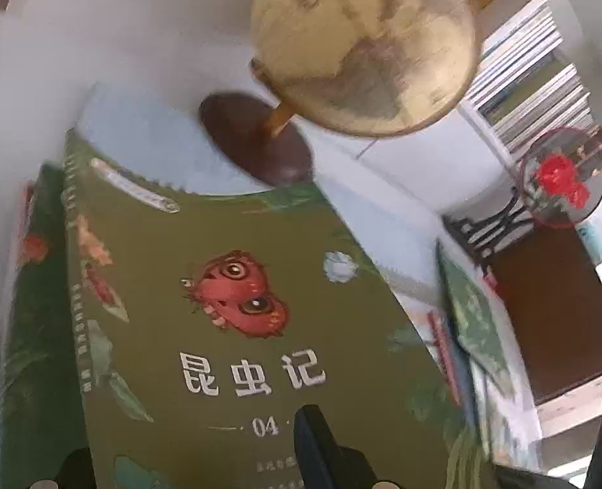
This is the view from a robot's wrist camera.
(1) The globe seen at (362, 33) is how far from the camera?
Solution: ~23.9cm
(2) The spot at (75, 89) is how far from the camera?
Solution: ~27.1cm
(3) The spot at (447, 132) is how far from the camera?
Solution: ~57.7cm
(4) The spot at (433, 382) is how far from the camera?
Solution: ~18.7cm
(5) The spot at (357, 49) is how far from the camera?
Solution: ~24.7cm
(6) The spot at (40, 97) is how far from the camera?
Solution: ~24.2cm
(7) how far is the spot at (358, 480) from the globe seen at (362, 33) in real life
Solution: ~25.4cm
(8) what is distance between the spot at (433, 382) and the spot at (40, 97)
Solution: ~32.6cm
